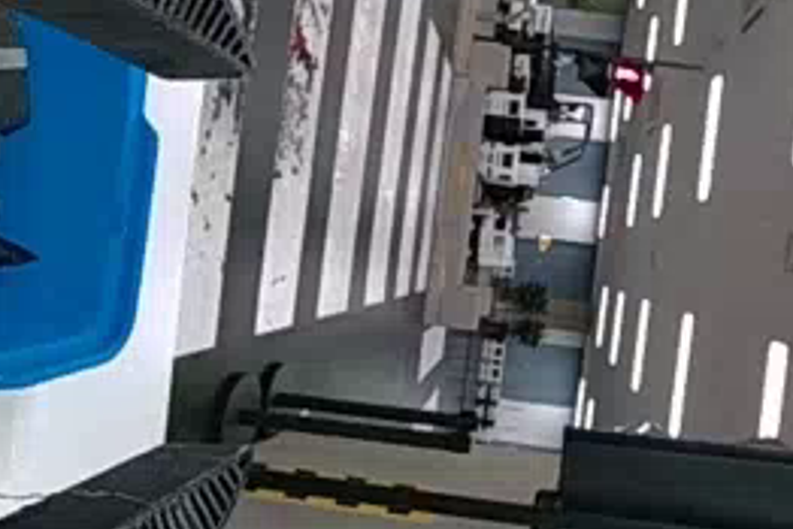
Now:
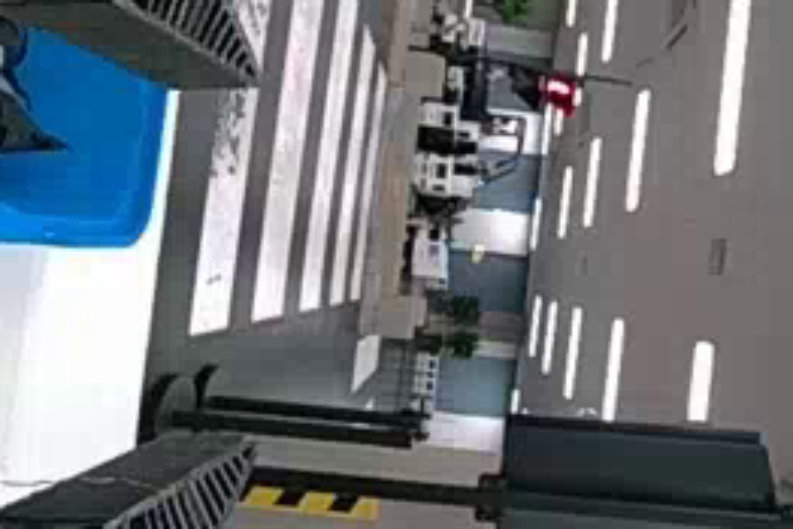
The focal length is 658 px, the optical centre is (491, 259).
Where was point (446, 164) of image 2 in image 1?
[512, 153]
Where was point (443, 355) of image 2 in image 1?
[509, 343]
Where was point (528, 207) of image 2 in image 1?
[596, 194]
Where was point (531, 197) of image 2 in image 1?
[599, 185]
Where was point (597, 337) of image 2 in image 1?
[666, 331]
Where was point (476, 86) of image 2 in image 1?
[543, 73]
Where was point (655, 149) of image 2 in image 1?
[728, 138]
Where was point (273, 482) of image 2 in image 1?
[324, 491]
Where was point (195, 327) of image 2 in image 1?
[260, 327]
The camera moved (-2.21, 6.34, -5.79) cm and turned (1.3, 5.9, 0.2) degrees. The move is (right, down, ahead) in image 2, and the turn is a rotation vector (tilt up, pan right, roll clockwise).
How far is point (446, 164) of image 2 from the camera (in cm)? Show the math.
In image 1: (512, 153)
Lens distortion: small
Corrected for the turn = (512, 153) rotated by (-1.3, -5.9, -0.2) degrees = (444, 168)
Parallax in y = 168 - 164 = 4 px, too small to triangulate
Estimated depth ~ 1001.3 cm
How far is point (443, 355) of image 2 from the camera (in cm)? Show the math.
In image 1: (509, 343)
Lens distortion: small
Corrected for the turn = (509, 343) rotated by (-1.3, -5.9, -0.2) degrees = (441, 359)
Parallax in y = 359 - 355 = 4 px, too small to triangulate
Estimated depth ~ 1330.4 cm
